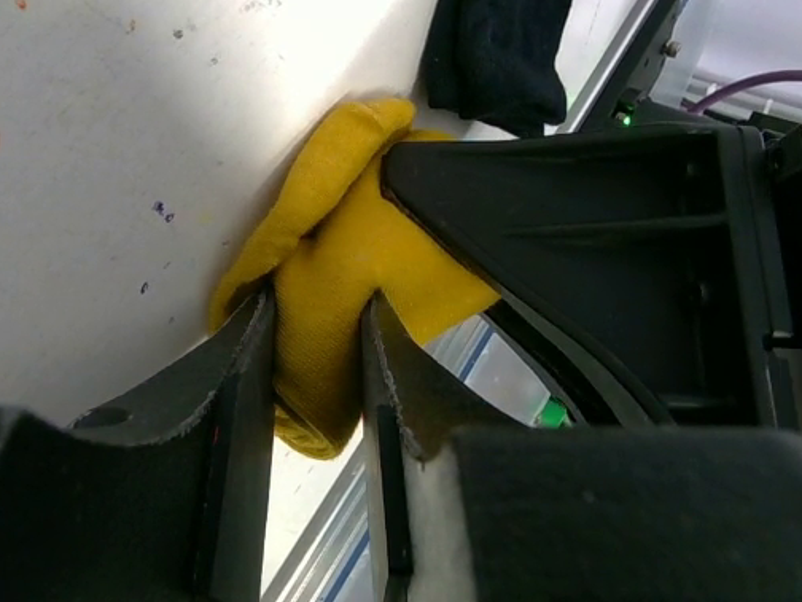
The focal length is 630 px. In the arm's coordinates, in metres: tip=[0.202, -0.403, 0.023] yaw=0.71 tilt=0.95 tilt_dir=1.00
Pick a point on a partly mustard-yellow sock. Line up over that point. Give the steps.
Partly mustard-yellow sock: at (333, 239)
Spot straight below the gripper: (272, 274)
Offset right in the picture ≈ 0.007 m
Offset up in the picture ≈ 0.014 m
Picture right, in the arm's axes = (cos(yaw), sin(yaw)) = (cos(0.71), sin(0.71)) = (0.758, 0.652)
Picture up, in the arm's axes = (-sin(yaw), cos(yaw)) = (-0.652, 0.758)
Move = offset right × picture right + offset up × picture up = 0.007 × (0.758, 0.652) + 0.014 × (-0.652, 0.758) = (-0.004, 0.015) m
New position = tip + move = (0.202, -0.403) + (-0.004, 0.015) = (0.198, -0.388) m
Distance to move = √((-0.004)² + 0.015²) = 0.016 m
Lined up to begin with (within 0.02 m)? 0.016 < 0.02, so yes
